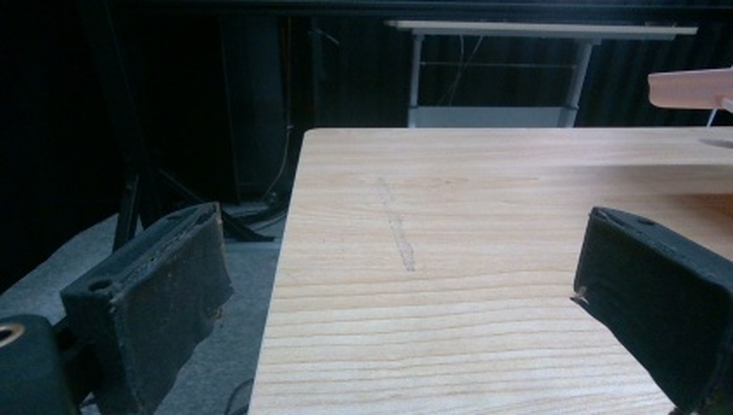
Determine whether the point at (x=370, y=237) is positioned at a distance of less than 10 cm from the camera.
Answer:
No.
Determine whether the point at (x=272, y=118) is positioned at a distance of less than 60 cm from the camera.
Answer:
No.
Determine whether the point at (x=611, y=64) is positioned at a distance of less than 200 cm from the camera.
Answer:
Yes.
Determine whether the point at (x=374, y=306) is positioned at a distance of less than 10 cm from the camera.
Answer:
No.
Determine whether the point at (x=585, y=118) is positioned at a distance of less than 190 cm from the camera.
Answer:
Yes.
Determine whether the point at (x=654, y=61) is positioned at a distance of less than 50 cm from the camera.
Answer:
No.
